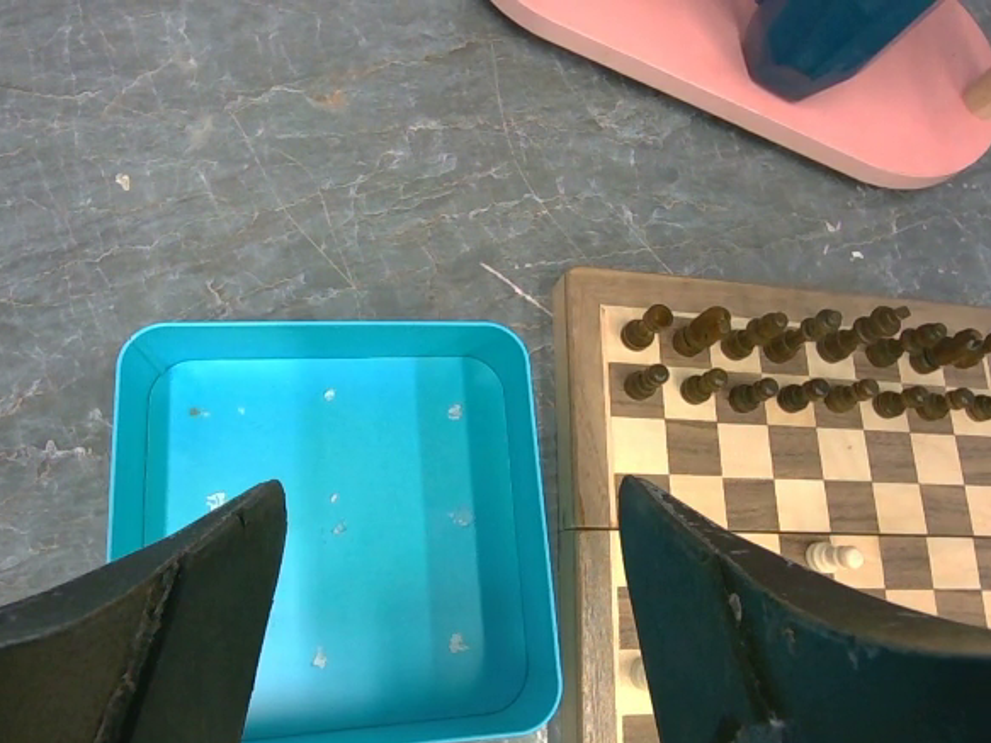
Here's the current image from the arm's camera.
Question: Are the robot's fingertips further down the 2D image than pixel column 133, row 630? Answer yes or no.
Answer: No

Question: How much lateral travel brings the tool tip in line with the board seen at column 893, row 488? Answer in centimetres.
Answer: right 24.6

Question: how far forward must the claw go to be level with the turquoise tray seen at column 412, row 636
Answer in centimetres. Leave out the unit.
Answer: 4.5

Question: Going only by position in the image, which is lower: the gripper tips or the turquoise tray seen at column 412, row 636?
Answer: The turquoise tray seen at column 412, row 636

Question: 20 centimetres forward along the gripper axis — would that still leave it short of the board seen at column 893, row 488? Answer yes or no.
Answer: No

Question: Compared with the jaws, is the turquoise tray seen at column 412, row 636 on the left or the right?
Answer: left

